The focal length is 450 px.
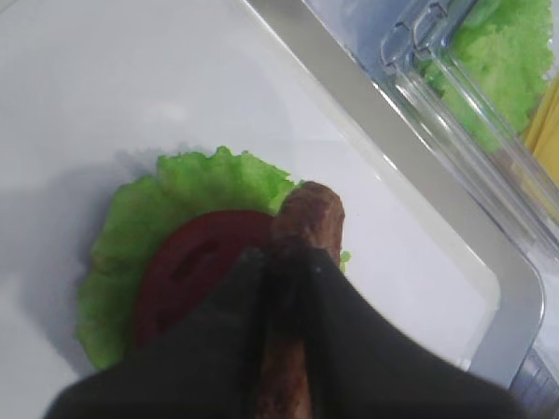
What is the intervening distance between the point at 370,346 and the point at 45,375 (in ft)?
0.52

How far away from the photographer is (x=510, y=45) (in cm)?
25.7

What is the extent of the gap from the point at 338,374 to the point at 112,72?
175 millimetres

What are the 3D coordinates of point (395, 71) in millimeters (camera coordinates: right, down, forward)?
(55, -65, 213)

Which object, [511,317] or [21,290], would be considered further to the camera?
[511,317]

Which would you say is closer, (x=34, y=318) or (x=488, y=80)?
(x=34, y=318)

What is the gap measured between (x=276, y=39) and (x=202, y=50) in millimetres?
40

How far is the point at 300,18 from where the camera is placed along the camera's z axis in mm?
217

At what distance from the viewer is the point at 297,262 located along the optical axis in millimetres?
114

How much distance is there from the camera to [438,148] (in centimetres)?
24.3

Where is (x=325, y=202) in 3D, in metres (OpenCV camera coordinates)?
(0.014, -0.002, 0.137)

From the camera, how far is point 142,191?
0.18m

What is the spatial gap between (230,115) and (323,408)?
0.17 m

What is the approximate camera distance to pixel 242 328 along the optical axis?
0.08 meters

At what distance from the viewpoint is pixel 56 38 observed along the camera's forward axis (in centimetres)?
18.6

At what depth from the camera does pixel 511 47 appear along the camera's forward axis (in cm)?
25.7

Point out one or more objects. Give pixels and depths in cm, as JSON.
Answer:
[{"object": "brown patty", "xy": [308, 215], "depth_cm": 12.8}]
